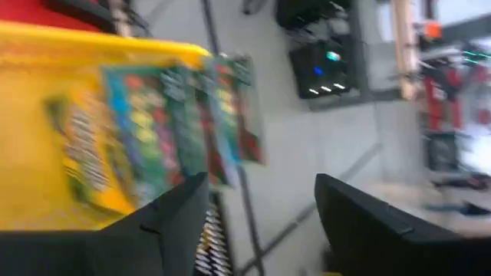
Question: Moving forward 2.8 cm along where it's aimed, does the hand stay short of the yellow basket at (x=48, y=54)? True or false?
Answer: True

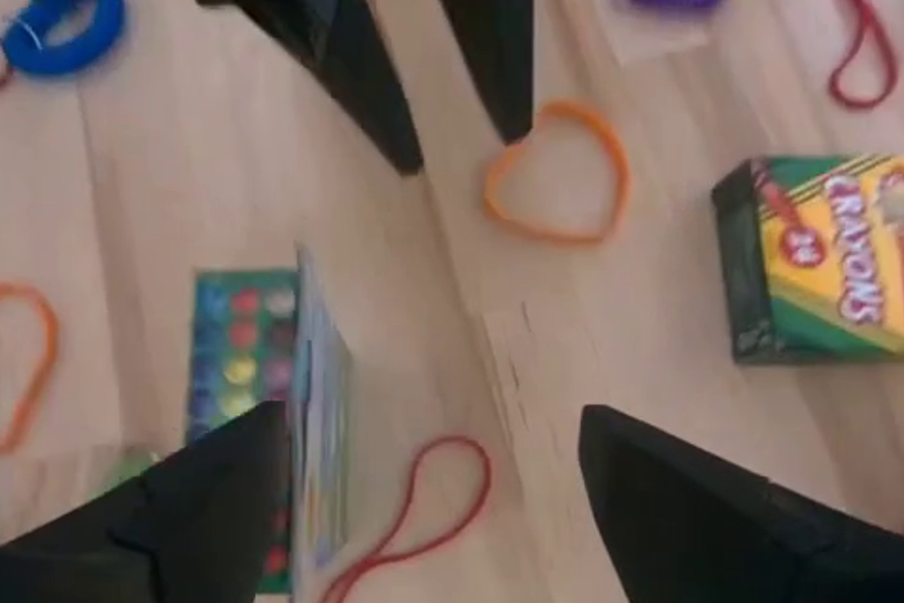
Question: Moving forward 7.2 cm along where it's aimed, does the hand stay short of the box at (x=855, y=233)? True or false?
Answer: True

